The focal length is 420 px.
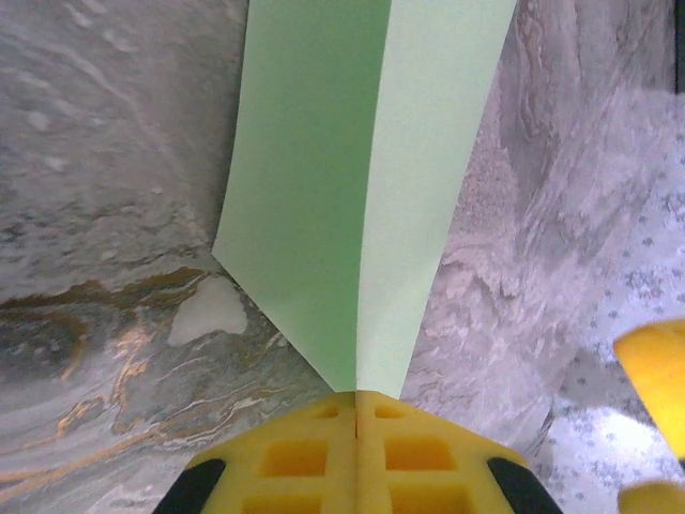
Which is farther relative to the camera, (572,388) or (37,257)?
(572,388)

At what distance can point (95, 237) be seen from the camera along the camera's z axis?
0.08 meters

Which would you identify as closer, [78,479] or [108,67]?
[108,67]

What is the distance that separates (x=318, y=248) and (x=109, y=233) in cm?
4.0

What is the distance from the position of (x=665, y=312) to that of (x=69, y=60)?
69.0cm

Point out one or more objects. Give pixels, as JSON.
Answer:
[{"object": "sheet", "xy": [364, 193]}]

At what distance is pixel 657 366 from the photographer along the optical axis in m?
0.15

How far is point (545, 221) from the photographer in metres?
0.26

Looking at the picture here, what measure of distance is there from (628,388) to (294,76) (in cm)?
69.2

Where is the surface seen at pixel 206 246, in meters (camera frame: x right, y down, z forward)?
(-0.032, -0.002, 0.095)

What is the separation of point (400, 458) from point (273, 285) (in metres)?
0.04

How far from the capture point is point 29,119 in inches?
2.52

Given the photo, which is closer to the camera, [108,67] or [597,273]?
[108,67]

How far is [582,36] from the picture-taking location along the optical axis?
19.8 cm

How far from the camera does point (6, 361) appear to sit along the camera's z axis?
2.93 inches

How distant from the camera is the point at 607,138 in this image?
0.29 m

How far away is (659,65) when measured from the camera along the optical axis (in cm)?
31.9

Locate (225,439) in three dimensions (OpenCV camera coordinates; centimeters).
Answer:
(-3.7, 5.4, 12.4)
